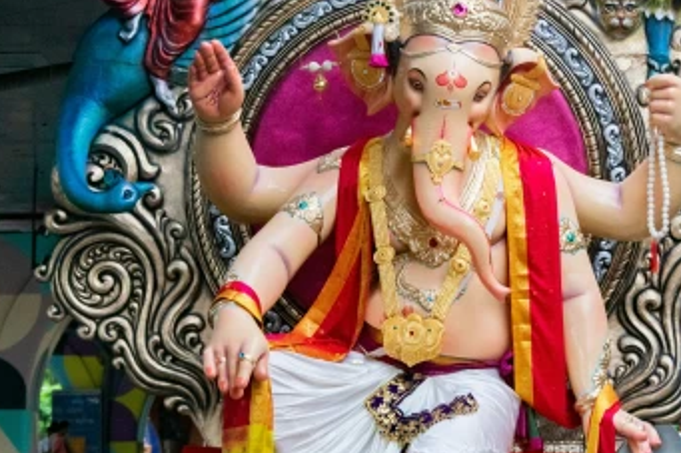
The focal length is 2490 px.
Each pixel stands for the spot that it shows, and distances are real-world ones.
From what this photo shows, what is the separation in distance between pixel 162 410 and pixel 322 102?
7.83ft

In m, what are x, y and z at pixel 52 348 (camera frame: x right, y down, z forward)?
(-3.47, 1.47, 30.22)

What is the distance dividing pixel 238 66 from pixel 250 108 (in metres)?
0.24

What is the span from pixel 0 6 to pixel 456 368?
770 centimetres

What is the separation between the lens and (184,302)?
13.3 meters

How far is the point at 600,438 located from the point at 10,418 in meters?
17.9

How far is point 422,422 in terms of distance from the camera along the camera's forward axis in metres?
12.5

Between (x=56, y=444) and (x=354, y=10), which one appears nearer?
(x=354, y=10)

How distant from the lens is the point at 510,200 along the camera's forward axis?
504 inches

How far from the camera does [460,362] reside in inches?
505

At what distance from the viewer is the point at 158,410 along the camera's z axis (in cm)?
1499

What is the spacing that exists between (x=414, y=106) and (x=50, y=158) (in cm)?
1427

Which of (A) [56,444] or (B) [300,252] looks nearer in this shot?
(B) [300,252]

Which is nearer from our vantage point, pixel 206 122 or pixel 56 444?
pixel 206 122

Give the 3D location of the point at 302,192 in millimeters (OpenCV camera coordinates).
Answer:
(-198, -177, 13027)

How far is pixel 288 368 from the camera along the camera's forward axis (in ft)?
41.6

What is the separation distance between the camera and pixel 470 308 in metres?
12.8

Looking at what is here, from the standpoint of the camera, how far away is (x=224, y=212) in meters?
13.1

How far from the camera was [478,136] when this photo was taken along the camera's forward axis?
12.9 meters

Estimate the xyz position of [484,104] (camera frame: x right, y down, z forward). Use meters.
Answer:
(0.74, -0.62, 12.73)

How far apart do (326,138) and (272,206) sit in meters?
0.81
